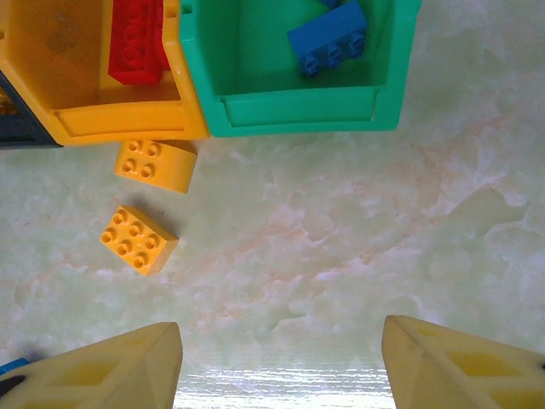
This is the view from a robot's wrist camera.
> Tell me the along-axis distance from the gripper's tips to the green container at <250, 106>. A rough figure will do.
roughly 6in
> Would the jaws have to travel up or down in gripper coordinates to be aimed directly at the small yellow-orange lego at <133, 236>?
down
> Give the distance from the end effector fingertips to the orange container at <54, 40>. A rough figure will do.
roughly 10in
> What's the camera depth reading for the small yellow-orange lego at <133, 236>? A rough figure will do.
roughly 9in
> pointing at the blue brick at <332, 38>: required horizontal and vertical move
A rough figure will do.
right by 1in / up by 3in
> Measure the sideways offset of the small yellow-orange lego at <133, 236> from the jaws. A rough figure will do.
left by 4in
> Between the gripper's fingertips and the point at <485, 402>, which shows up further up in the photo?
the gripper's fingertips
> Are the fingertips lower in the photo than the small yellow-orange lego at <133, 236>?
yes
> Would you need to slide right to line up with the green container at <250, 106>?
no
